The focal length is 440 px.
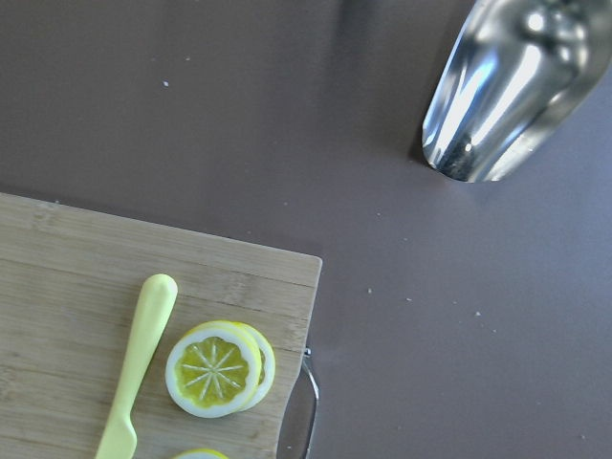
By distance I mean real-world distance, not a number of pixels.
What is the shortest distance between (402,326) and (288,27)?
0.23m

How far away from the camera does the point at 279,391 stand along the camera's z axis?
0.30m

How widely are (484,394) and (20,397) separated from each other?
1.038 feet

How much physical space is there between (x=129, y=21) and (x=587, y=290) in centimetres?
38.5

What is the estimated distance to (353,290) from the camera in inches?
12.48

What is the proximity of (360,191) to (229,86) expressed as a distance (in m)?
0.12

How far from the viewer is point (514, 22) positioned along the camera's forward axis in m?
0.30

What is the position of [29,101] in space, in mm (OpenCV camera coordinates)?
(-194, -88, 307)

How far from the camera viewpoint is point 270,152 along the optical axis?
12.43 inches

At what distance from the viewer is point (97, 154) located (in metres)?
0.31

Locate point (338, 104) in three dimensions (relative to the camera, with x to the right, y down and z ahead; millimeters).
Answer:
(22, -89, 319)

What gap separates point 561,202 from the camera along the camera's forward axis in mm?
327

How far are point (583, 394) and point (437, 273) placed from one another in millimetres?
142

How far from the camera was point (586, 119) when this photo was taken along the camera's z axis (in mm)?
329

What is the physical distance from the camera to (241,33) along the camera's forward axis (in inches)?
12.46

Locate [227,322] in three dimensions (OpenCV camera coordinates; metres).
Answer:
(-0.052, 0.061, 0.285)

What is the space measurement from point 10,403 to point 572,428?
0.39 meters

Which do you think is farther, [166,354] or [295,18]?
[295,18]

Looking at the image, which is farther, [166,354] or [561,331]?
[561,331]

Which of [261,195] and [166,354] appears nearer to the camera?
[166,354]

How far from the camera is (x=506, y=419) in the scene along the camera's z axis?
321 mm
